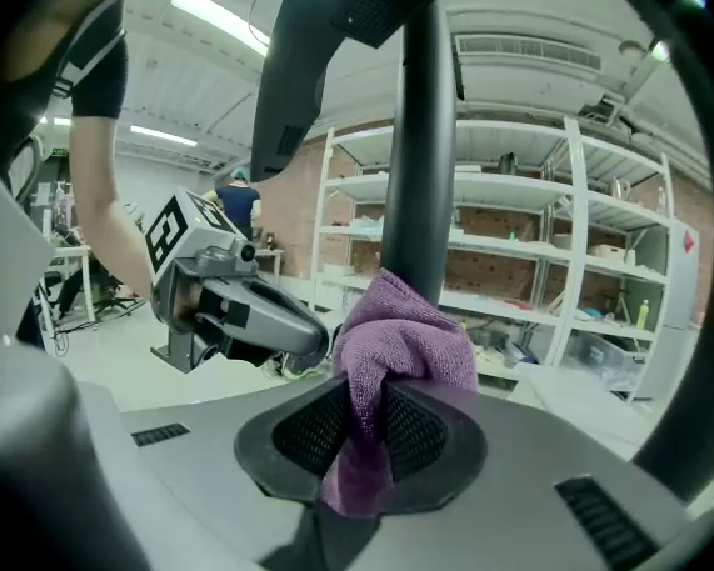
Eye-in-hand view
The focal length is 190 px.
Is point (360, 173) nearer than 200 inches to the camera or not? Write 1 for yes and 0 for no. 1
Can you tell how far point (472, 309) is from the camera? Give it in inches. 44.5
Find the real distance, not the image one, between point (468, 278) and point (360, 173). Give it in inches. 67.9
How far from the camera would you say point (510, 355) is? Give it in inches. 45.6
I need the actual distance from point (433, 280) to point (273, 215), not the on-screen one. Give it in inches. 133.8
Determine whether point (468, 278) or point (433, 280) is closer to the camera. point (433, 280)
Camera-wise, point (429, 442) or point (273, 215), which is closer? point (429, 442)
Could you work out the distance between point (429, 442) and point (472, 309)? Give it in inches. 51.3
